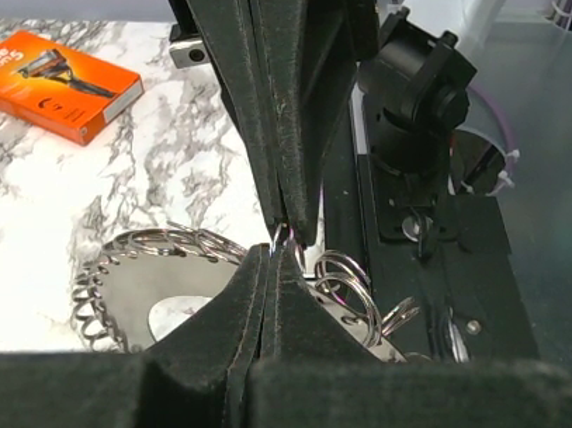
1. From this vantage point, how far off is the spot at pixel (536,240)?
0.484 meters.
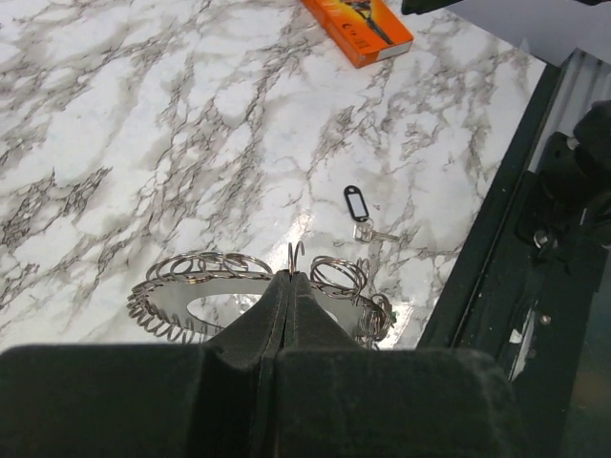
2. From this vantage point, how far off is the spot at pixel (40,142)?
0.405 meters.
